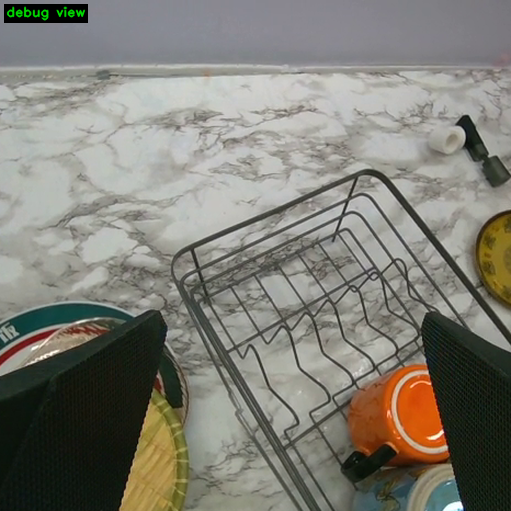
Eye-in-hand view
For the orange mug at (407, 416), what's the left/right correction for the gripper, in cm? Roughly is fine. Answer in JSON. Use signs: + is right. {"right_cm": 9}
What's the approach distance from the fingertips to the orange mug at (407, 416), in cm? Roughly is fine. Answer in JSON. {"result_cm": 6}
